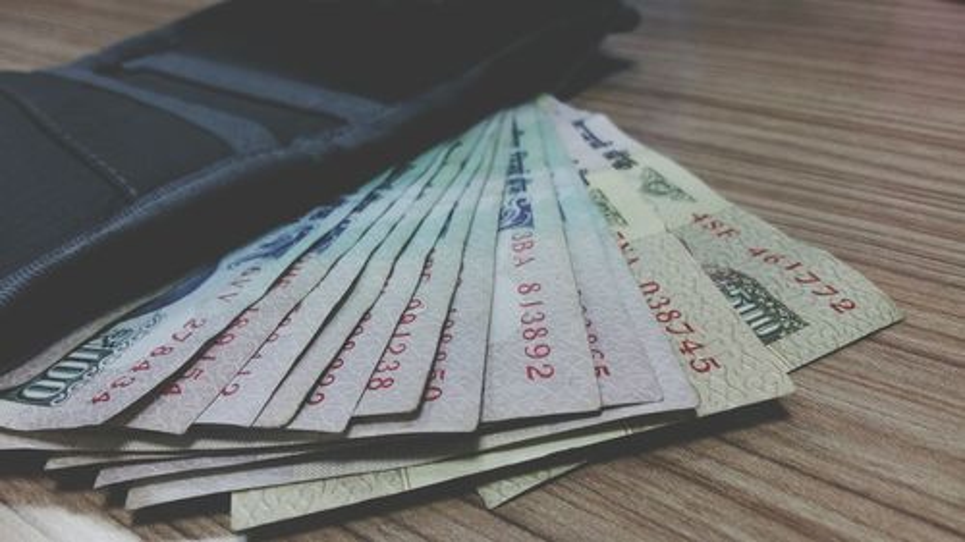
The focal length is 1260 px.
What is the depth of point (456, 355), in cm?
17.2
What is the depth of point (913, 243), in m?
0.20
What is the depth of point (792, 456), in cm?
16.4
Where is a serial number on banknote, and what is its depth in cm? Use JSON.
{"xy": [531, 311], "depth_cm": 18.1}
